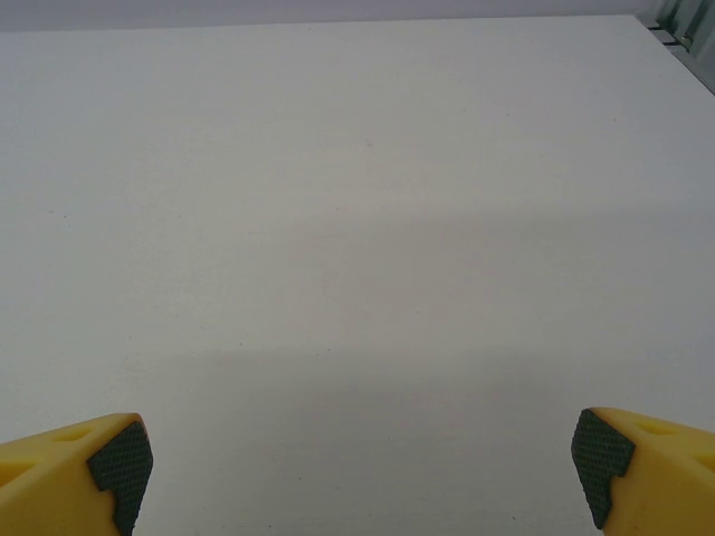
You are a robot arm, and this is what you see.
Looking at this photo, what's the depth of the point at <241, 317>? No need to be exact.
18 centimetres.

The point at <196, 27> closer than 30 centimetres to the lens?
Nope.

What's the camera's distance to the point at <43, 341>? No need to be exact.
18 centimetres.

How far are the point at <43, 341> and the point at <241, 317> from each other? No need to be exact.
8 centimetres.

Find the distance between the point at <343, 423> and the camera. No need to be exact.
15 centimetres.

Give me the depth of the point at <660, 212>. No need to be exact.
21 centimetres.

